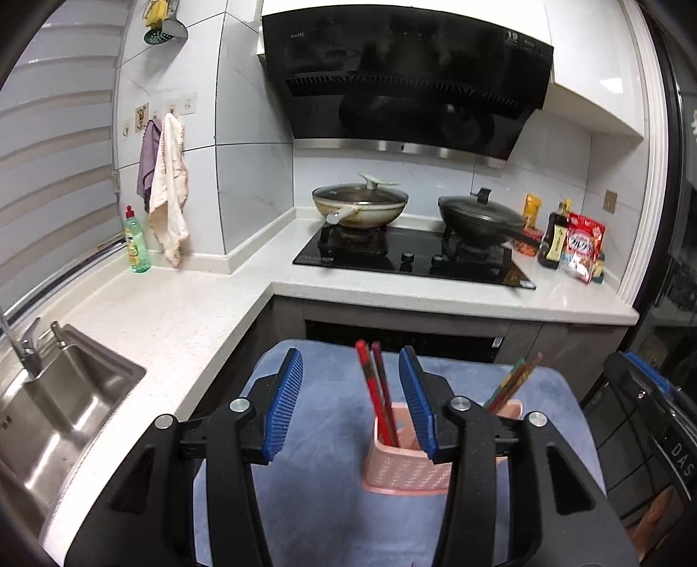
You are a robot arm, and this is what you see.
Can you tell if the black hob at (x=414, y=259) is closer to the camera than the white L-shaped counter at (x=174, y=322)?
no
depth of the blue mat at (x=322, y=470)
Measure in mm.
The blue mat at (x=322, y=470) has a depth from the camera of 319 millimeters.
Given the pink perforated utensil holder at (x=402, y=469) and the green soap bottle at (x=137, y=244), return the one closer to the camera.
Measured from the camera, the closer of the pink perforated utensil holder at (x=402, y=469) and the green soap bottle at (x=137, y=244) is the pink perforated utensil holder.
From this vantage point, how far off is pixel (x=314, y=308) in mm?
The camera sees pixel (x=314, y=308) at a depth of 721 millimeters.
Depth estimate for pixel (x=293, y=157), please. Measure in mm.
The distance between the lens and pixel (x=293, y=157) is 1081 millimeters.
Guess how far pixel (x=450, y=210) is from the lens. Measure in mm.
Pixel (x=450, y=210) sits 794 millimeters from the camera.
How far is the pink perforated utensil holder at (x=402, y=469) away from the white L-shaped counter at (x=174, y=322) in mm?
Straight-line distance, the pink perforated utensil holder at (x=402, y=469) to the white L-shaped counter at (x=174, y=322): 532 millimeters.
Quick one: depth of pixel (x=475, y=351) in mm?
Along the camera's viewing axis, pixel (x=475, y=351) is 727 millimeters out.
